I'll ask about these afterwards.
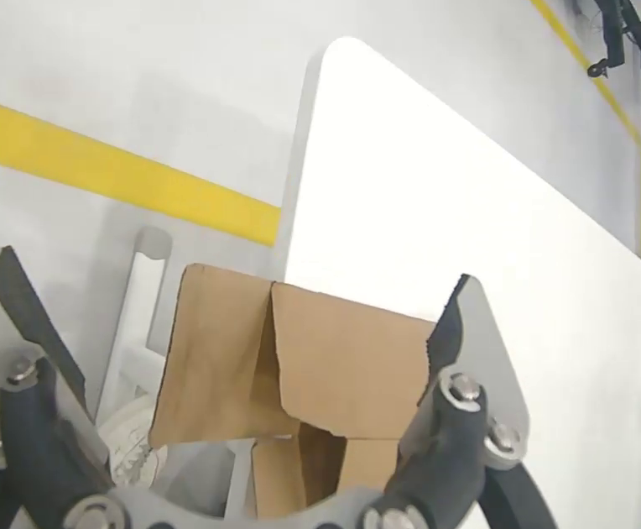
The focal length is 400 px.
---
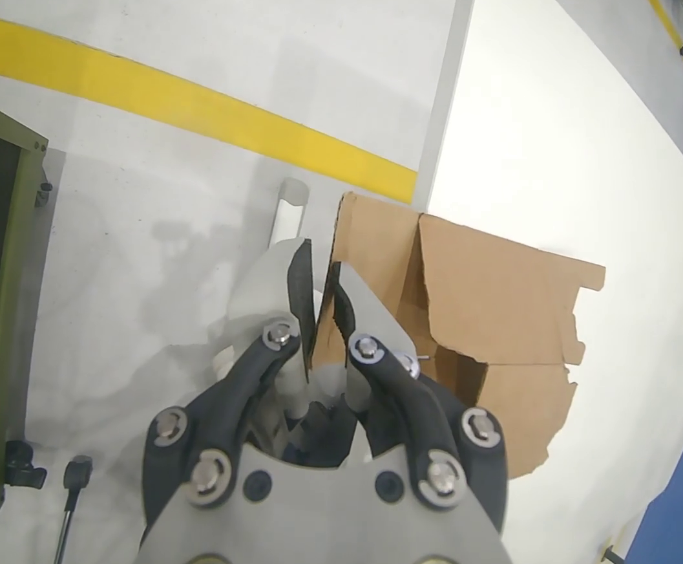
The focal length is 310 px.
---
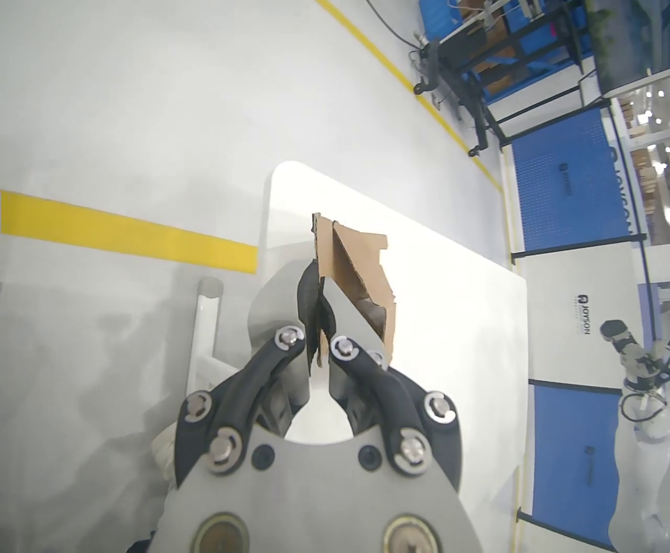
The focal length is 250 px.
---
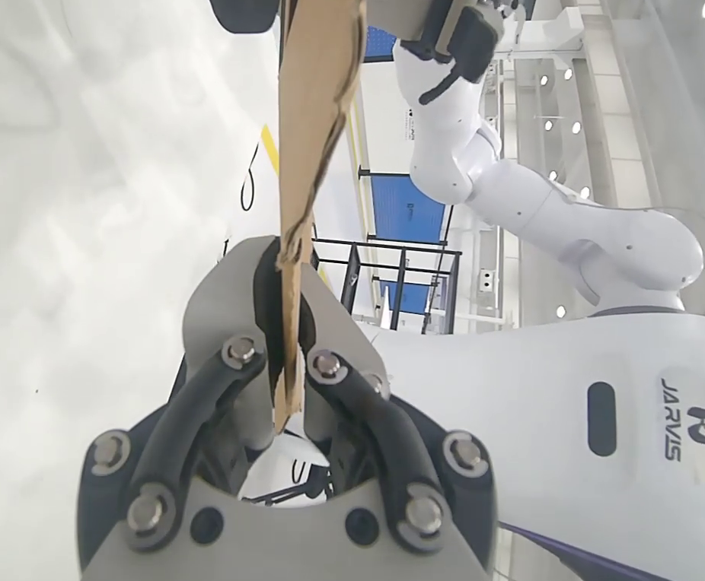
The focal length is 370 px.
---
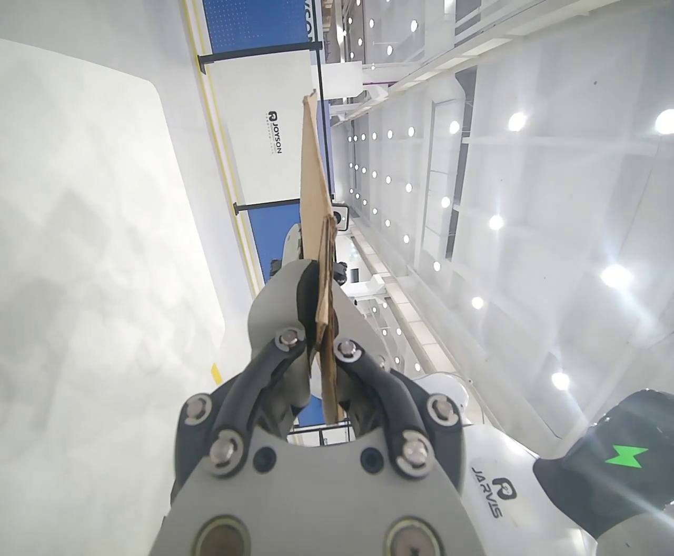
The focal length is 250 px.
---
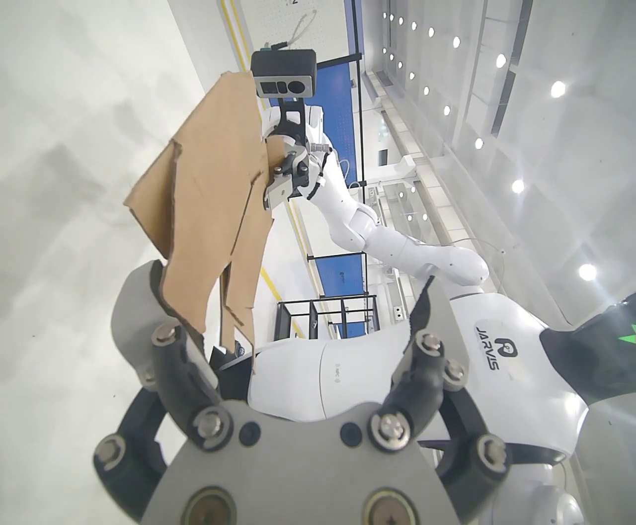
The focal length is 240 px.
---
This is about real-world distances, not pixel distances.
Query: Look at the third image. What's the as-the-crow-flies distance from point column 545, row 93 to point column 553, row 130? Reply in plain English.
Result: Roughly 58.4 cm.
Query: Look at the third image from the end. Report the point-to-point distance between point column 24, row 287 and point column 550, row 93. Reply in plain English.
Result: Approximately 670.6 cm.
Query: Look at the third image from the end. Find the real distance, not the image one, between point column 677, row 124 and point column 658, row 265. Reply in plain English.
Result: Roughly 548.6 cm.
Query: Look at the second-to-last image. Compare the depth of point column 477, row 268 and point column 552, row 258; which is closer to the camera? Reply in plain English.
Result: Pretty sure it's point column 552, row 258.
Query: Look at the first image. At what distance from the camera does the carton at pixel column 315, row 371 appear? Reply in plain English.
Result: I'd say 20.6 cm.
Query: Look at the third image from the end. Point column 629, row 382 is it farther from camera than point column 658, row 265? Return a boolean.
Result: False
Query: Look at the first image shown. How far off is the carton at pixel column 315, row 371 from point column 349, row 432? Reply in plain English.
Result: Just about 3.5 cm.
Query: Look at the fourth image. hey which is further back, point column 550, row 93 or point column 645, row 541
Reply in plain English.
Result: That would be point column 550, row 93.
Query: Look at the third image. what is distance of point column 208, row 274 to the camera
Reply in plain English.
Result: I'd say 78.5 cm.
